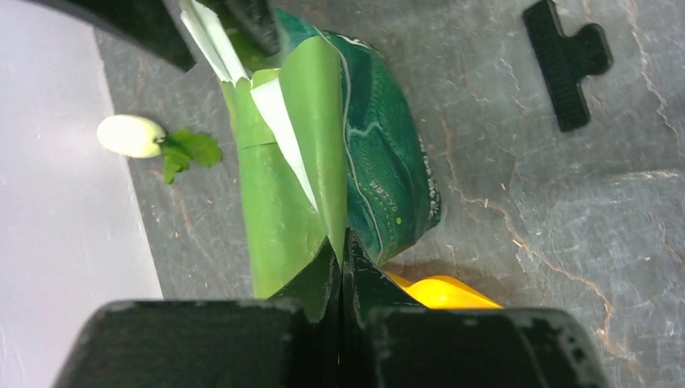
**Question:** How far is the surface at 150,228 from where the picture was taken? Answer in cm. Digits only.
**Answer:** 58.5

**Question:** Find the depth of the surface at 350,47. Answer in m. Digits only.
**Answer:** 0.240

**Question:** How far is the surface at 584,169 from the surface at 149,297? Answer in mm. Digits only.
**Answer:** 667

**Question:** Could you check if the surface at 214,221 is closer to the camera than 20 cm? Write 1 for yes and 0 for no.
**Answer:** 0

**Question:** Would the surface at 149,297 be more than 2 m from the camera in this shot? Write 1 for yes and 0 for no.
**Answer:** 0

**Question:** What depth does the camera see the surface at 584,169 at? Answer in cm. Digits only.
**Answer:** 27.9

